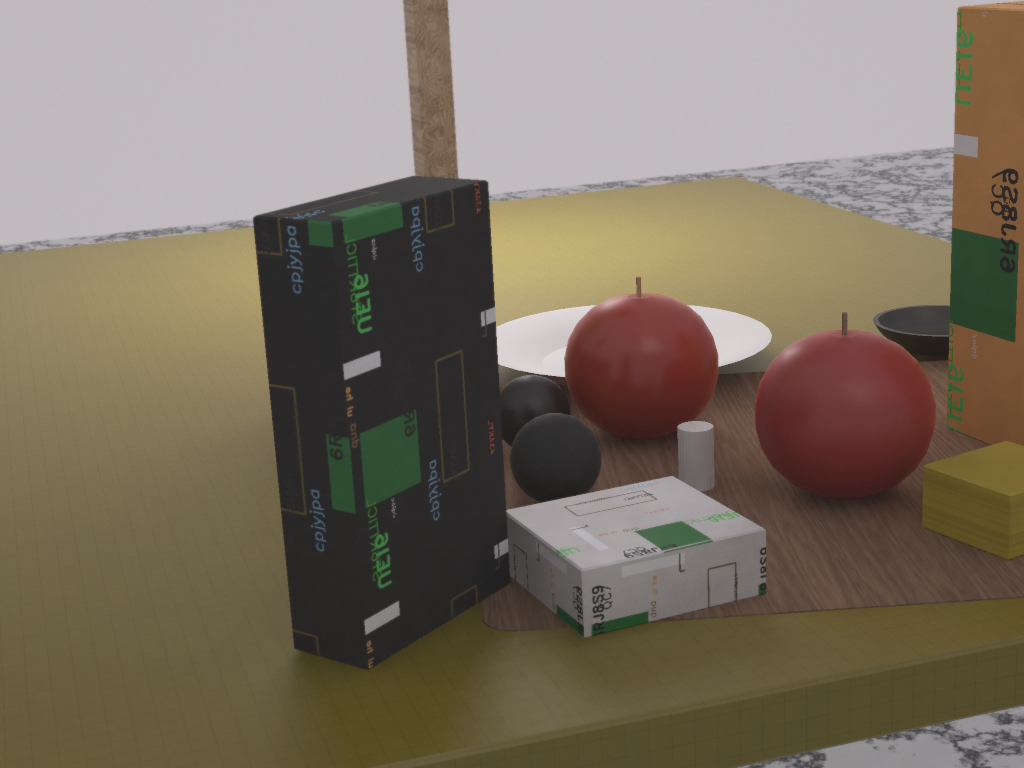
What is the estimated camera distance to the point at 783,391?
0.728 metres

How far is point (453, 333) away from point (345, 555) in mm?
94

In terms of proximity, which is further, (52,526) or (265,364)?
(265,364)

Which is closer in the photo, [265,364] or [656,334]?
[656,334]

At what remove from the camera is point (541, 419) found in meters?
0.752

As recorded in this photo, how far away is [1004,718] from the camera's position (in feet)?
6.076

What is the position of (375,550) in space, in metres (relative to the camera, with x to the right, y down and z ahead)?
(-0.050, 0.061, 0.599)

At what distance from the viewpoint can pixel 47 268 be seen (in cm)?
137.0

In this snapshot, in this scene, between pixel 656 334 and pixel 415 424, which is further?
pixel 656 334

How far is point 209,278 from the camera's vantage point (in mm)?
1297

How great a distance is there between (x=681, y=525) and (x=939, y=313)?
42.8cm

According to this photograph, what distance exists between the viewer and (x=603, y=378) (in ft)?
2.679

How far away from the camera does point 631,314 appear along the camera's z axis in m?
0.821

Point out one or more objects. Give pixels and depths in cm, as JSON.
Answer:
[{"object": "box", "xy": [635, 554], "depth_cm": 62.5}, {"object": "cap", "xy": [696, 454], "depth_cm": 76.5}]

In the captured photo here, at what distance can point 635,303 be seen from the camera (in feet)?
2.721

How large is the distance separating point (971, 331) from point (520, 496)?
0.791 feet

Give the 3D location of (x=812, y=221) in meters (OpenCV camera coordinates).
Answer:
(0.258, -0.139, 1.397)

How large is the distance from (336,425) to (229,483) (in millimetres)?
253
